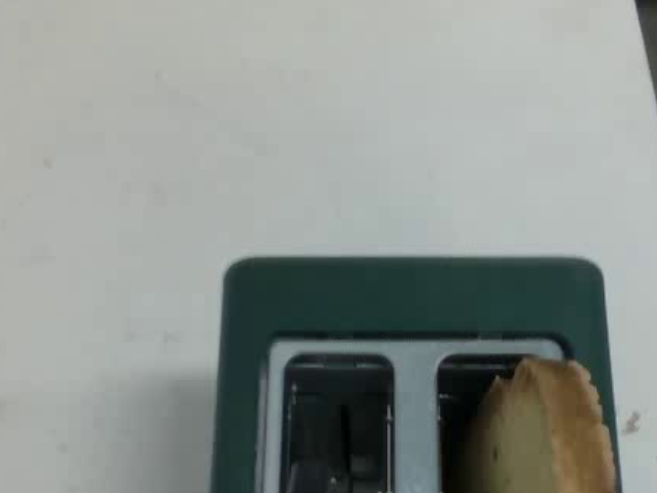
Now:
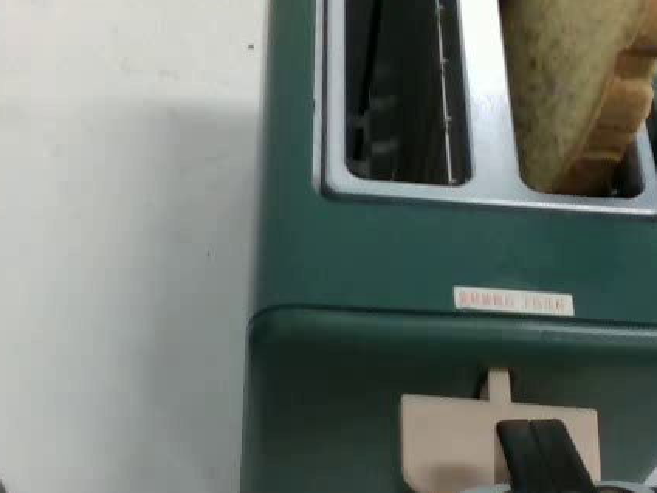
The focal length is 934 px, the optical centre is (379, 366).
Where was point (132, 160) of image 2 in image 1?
[137, 445]
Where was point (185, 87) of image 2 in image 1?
[189, 345]
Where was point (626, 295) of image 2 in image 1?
out of view
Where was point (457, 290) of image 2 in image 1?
out of view
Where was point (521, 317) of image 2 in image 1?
out of view
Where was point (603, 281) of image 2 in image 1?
out of view
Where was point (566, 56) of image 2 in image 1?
out of view
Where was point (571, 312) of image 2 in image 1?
out of view
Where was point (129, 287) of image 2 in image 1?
out of view
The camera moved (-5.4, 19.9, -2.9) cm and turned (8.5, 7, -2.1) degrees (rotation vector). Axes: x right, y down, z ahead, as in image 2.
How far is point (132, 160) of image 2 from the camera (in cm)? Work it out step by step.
In image 1: (137, 445)
Lens distortion: small
Without the rotation = (137, 445) rotated by (-8.5, -7, 2.1) degrees = (-3, 582)
Disparity in y = 582 - 160 = 422 px
Pixels from centre = 582 - 366 = 216 px
Depth = (focal length × move down - pixels from centre × move ahead) / disparity = (934 × 19.9 - 216 × (-2.9)) / 422 = (18586.6 - (-626.4)) / 422 = 19213 / 422 = 45.5 cm
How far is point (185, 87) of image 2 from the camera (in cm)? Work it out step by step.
In image 1: (189, 345)
Lens distortion: small
Without the rotation = (189, 345) rotated by (-8.5, -7, 2.1) degrees = (63, 477)
Disparity in y = 477 - 87 = 390 px
Pixels from centre = 477 - 366 = 111 px
Depth = (focal length × move down - pixels from centre × move ahead) / disparity = (934 × 19.9 - 111 × (-2.9)) / 390 = (18586.6 - (-321.9)) / 390 = 18908.5 / 390 = 48.5 cm
